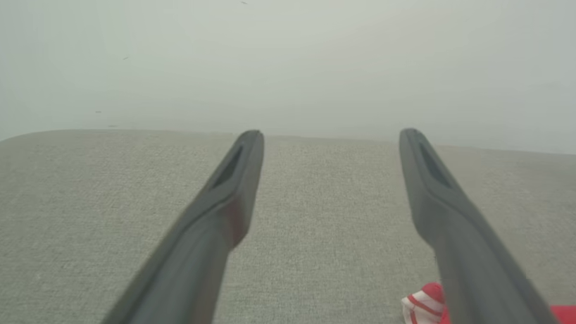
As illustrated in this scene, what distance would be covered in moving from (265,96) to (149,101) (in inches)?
8.73

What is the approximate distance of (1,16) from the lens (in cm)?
63.0

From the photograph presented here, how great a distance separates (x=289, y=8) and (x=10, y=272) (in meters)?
0.505

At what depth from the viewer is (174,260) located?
0.236ft

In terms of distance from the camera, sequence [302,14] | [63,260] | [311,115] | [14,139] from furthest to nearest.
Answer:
[311,115]
[302,14]
[14,139]
[63,260]

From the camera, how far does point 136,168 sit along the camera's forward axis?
0.420 m

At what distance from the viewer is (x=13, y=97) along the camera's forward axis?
71.4 cm

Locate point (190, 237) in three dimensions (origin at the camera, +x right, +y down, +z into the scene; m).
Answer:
(-0.019, 0.015, 0.076)

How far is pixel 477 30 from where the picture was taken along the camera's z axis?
23.22 inches

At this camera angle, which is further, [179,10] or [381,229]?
[179,10]

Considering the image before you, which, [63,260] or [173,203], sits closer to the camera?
[63,260]

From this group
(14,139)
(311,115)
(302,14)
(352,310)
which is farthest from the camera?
(311,115)

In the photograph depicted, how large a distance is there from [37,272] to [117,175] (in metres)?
0.134

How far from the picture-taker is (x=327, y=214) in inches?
13.79

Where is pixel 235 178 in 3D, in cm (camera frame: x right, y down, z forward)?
(-1.3, 0.4, 9.0)

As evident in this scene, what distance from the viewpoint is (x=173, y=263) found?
0.072 m

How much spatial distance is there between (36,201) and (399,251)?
0.342 m

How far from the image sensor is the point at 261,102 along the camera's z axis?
0.689 metres

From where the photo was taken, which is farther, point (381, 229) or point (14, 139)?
point (14, 139)

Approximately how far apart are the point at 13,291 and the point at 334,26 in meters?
0.542

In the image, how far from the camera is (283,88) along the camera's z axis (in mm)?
671

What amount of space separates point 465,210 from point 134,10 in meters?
0.679

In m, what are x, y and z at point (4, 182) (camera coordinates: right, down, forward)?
(-0.288, 0.019, 0.397)
